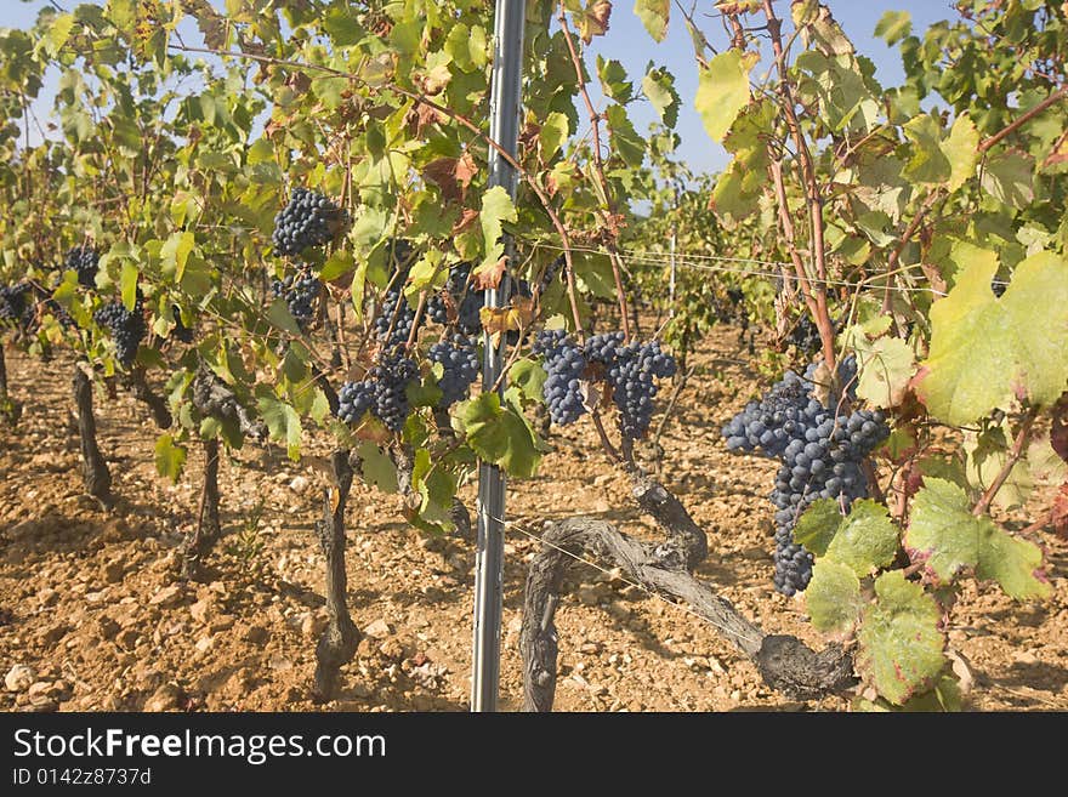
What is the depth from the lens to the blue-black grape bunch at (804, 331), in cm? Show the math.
Opposite edges: (794, 326), (821, 344)
Real size across the view ~ 16.7 cm
Apparent size = sqrt((821 - 794)**2 + (344 - 326)**2) = 32 px
Focal length ~ 820 px
Depth = focal length * real size / apparent size = 820 * 16.7 / 32 = 427.9 cm
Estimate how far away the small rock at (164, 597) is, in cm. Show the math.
Opposite edges: (149, 603), (183, 590)
Real size across the view ~ 15.8 cm
Apparent size = sqrt((183 - 149)**2 + (603 - 590)**2) = 36 px
Depth = focal length * real size / apparent size = 820 * 15.8 / 36 = 359.9 cm
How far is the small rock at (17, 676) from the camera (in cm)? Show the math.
Opposite edges: (4, 678), (35, 678)
Real size across the view ~ 11.3 cm
Apparent size = 35 - 4 = 31 px
Depth = focal length * real size / apparent size = 820 * 11.3 / 31 = 298.9 cm
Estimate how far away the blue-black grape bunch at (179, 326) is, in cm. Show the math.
Opposite edges: (171, 306), (193, 340)
Real size across the view ~ 19.7 cm
Apparent size = sqrt((193 - 171)**2 + (340 - 306)**2) = 40 px
Depth = focal length * real size / apparent size = 820 * 19.7 / 40 = 403.9 cm
